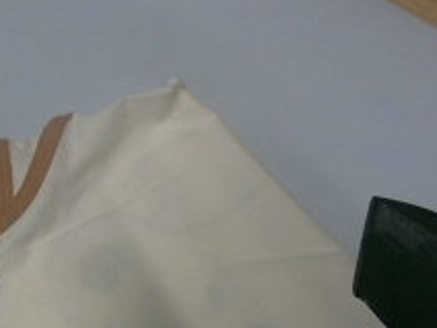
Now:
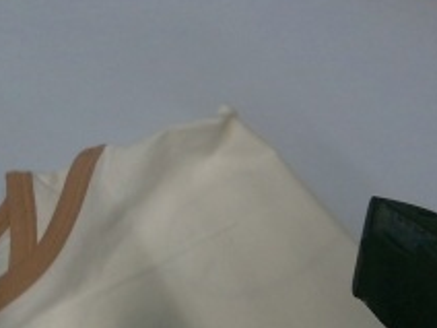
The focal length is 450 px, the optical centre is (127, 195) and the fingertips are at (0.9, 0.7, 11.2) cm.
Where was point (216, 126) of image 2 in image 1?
[167, 95]
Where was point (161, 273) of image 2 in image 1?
[120, 214]
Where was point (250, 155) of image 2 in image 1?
[196, 118]
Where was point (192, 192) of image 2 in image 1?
[147, 150]
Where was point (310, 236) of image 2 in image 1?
[243, 179]
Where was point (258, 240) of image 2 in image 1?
[201, 185]
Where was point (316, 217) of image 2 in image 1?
[248, 165]
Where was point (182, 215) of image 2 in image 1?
[138, 168]
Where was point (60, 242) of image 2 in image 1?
[34, 192]
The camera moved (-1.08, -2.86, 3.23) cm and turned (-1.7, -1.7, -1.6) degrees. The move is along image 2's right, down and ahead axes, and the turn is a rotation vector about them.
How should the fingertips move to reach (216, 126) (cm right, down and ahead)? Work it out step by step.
In image 1: (167, 95)
Lens distortion: small
Without the rotation = (167, 95) rotated by (1.7, 1.7, 1.6) degrees = (184, 82)
Shift in y = 82 − 126 = -44 px
Pixels from centre = 82 − 195 = -113 px
Depth = (focal length × move down − pixels from centre × move ahead) ÷ shift = (450 × (-2.86) − (-113) × 3.23) ÷ (-44) = (-1287 − (-364.99)) ÷ (-44) = -922.01 ÷ (-44) = 21.0 cm
Right of the camera = (x − centre x) × depth ÷ focal length = (216 − 127) × 21.0 ÷ 450 = 4.2 cm
Down from the camera = (y − centre y) × depth ÷ focal length = (126 − 195) × 21.0 ÷ 450 = -3.2 cm
Offset = (right, down, depth) − fingertips = (4.2, -3.2, 21.0) − (0.9, 0.7, 11.2) = (3.3, -3.9, 9.8) cm
Between the fingers? no
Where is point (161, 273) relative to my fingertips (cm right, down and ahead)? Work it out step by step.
In image 1: (120, 214)
Lens distortion: small
Without the rotation = (120, 214) rotated by (1.7, 1.7, 1.6) degrees = (133, 201)
Shift in y = 201 − 273 = -72 px
Pixels from centre = 201 − 195 = 6 px
Depth = (focal length × move down − pixels from centre × move ahead) ÷ shift = (450 × (-2.86) − 6 × 3.23) ÷ (-72) = (-1287 − 19.38) ÷ (-72) = -1306.38 ÷ (-72) = 18.1 cm
Right of the camera = (x − centre x) × depth ÷ focal length = (161 − 127) × 18.1 ÷ 450 = 1.4 cm
Down from the camera = (y − centre y) × depth ÷ focal length = (273 − 195) × 18.1 ÷ 450 = 3.1 cm
Offset = (right, down, depth) − fingertips = (1.4, 3.1, 18.1) − (0.9, 0.7, 11.2) = (0.5, 2.4, 6.9) cm
Between the fingers? no
